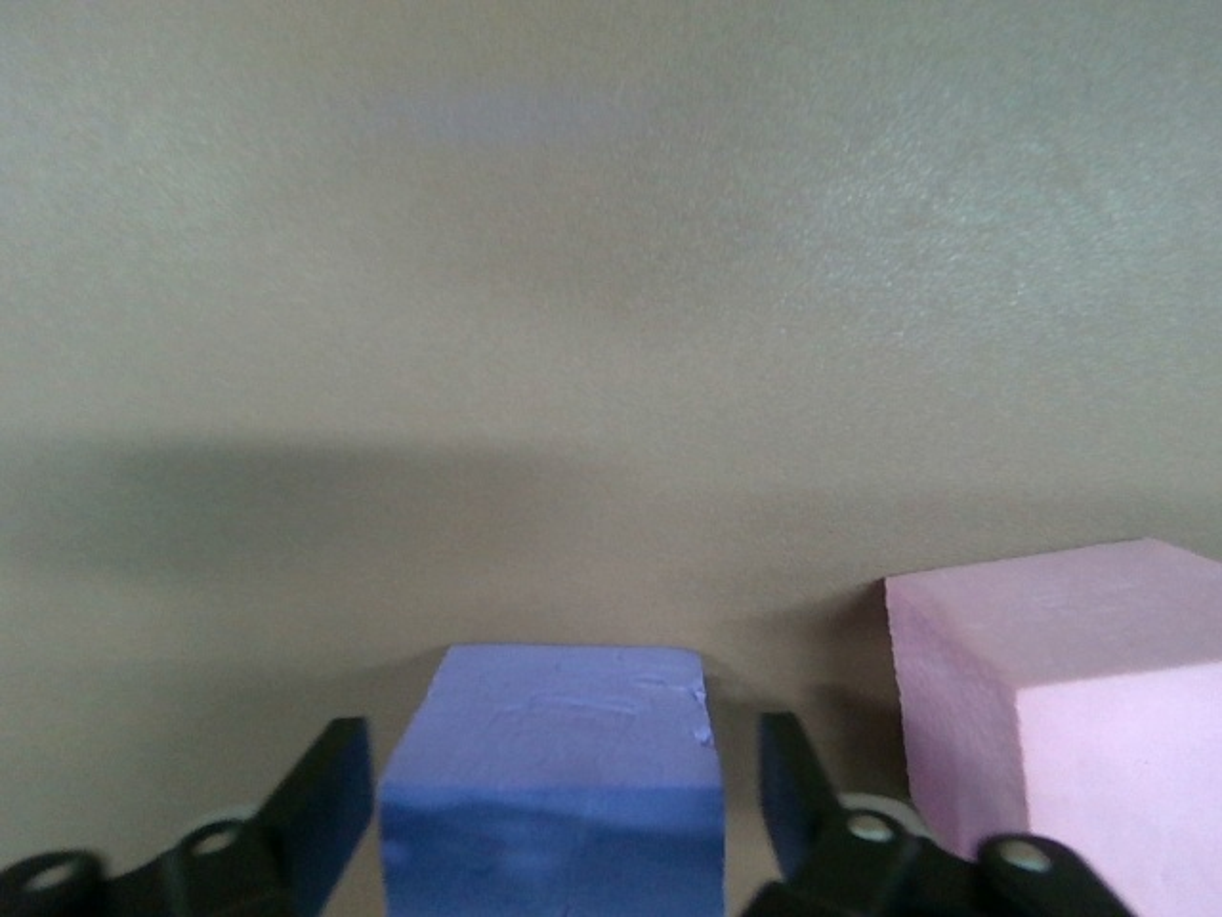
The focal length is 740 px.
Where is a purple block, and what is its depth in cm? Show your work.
Location: (554, 774)
Opposite edges: (382, 781), (720, 781)
Span in pixels = 720 - 382 = 338 px
Physical span ≈ 5.9 cm
Depth = focal length · physical span / span in pixels = 740 · 5.9 / 338 = 12.9 cm
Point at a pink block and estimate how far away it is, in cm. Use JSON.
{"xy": [1058, 673], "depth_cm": 11.9}
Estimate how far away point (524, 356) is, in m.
0.173
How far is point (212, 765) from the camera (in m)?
0.189
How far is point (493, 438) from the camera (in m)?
0.175
